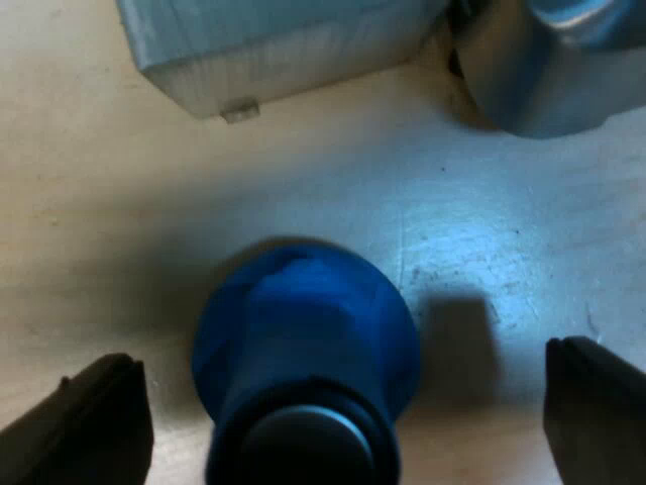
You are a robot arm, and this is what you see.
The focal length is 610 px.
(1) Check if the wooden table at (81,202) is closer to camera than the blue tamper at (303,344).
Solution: nope
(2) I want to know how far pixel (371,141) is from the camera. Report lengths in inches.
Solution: 6
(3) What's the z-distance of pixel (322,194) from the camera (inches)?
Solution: 6
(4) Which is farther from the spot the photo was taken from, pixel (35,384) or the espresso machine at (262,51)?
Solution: pixel (35,384)
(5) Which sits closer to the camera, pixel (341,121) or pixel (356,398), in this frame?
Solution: pixel (356,398)
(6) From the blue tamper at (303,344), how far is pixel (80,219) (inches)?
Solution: 3
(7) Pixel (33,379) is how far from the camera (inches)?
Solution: 6
